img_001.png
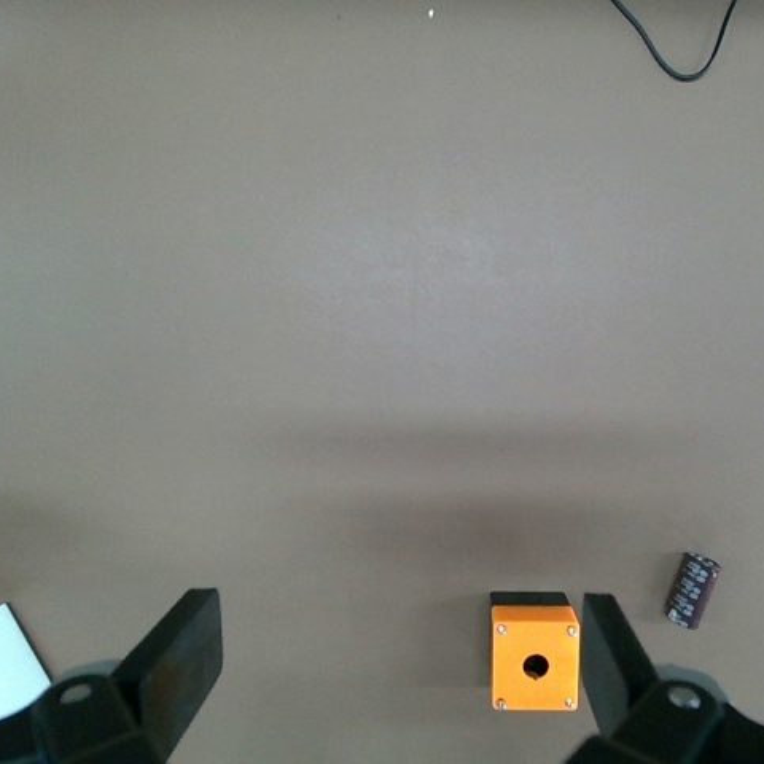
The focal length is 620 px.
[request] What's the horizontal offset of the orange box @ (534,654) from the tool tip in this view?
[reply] 8.6 centimetres to the right
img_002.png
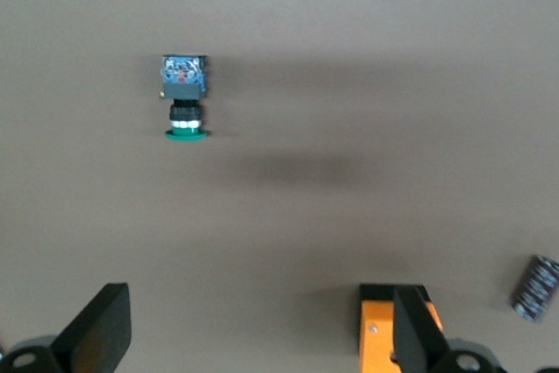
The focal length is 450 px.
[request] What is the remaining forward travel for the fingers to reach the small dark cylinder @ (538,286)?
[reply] 27.3 centimetres
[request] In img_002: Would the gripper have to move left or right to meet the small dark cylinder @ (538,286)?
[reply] right
